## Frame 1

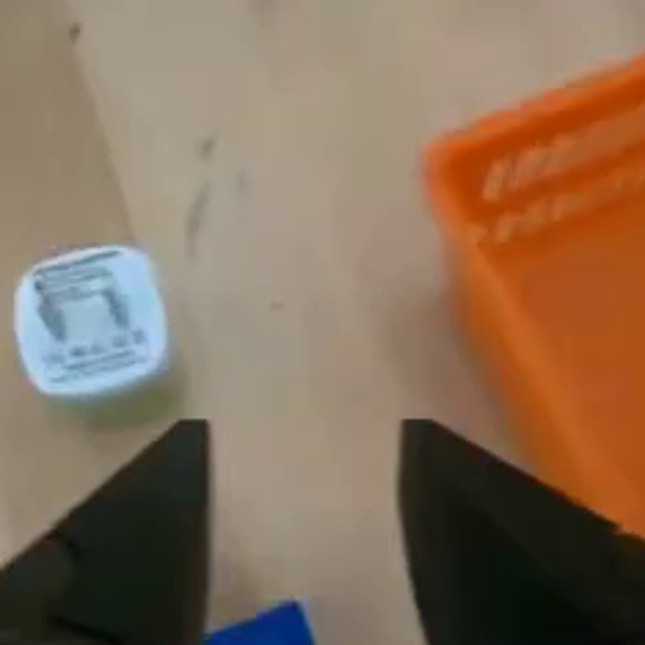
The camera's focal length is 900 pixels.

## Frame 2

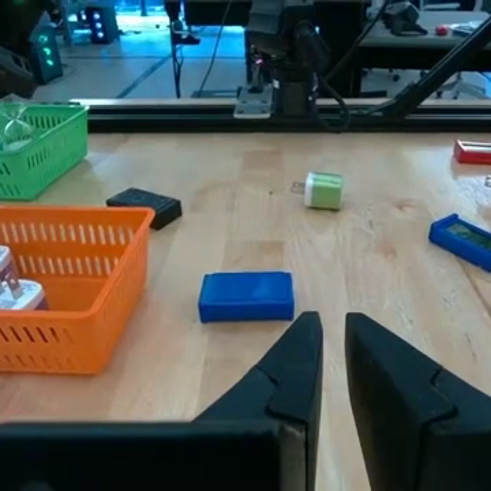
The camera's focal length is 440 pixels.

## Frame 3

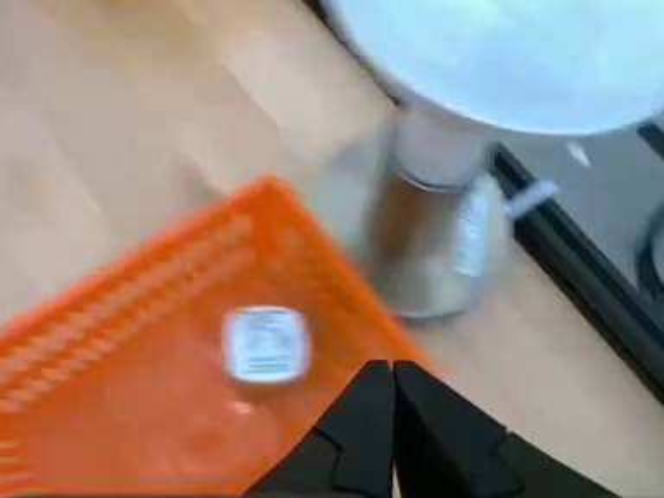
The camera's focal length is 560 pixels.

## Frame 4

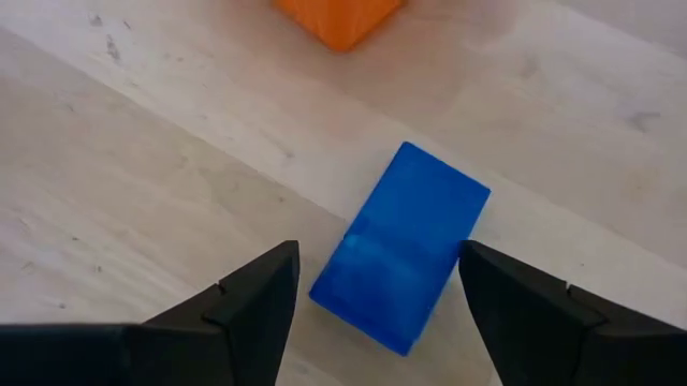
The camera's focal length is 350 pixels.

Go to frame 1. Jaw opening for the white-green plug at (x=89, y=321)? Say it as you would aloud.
three centimetres
